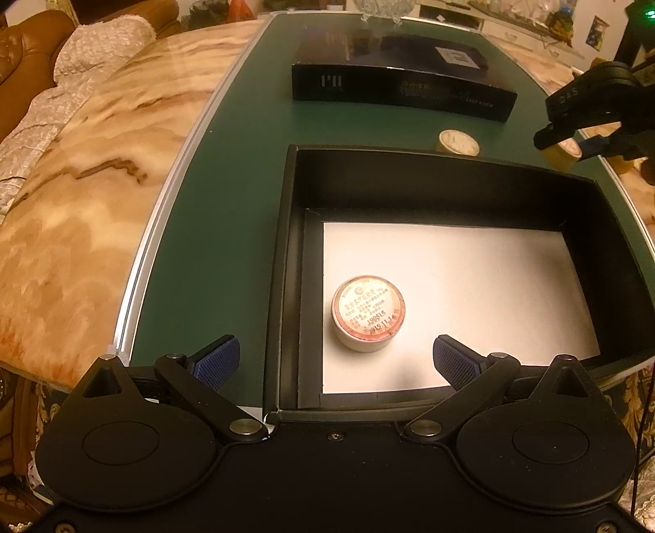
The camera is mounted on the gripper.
**Question:** From this vantage point, how far off is the black open box at (287, 254), in metres?
**Answer:** Its depth is about 0.142 m.

**Question:** From the viewpoint of this shot, is the surface at (271, 97) under 0.6 m away? Answer yes or no.
**Answer:** Yes.

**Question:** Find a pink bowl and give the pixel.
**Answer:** I can't spot any pink bowl.

